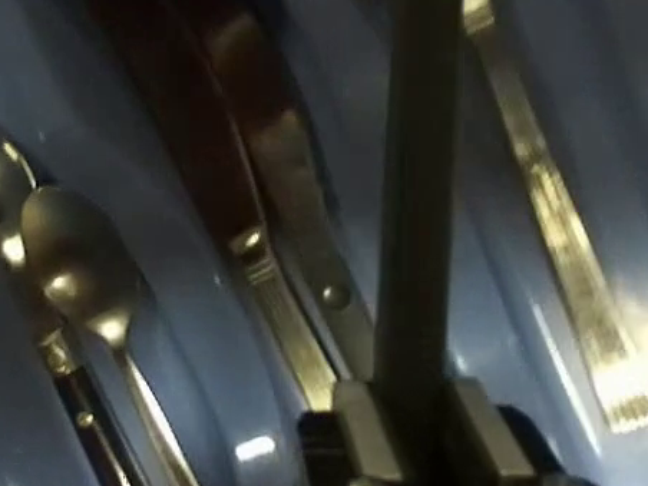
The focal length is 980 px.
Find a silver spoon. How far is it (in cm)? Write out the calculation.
Position in the image: (419, 165)
Opposite edges: (383, 185), (452, 188)
Apparent size = √((452 − 383)² + (188 − 185)²) = 69 px
Real size ≈ 1.1 cm
Depth = focal length × real size / apparent size = 980 × 1.1 / 69 = 15.6 cm
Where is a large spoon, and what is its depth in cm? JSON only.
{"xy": [536, 165], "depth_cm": 25.3}
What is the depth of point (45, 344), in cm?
29.4
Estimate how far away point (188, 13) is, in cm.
26.3
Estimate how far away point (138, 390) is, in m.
0.30
